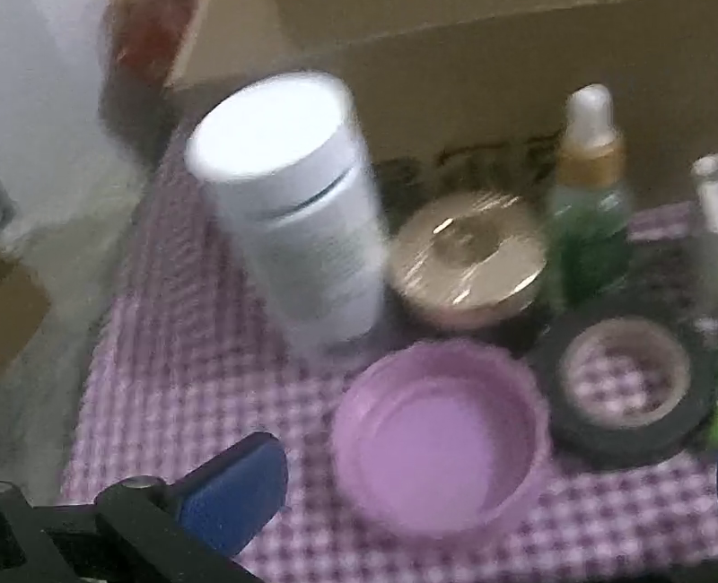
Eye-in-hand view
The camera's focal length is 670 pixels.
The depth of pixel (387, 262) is 23.9 cm.
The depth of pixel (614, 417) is 21.0 cm.
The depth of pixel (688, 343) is 21.7 cm.
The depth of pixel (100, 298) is 103.3 cm.
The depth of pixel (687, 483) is 19.8 cm.
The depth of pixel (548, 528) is 20.3 cm.
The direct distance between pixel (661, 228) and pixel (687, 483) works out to 11.8 cm.
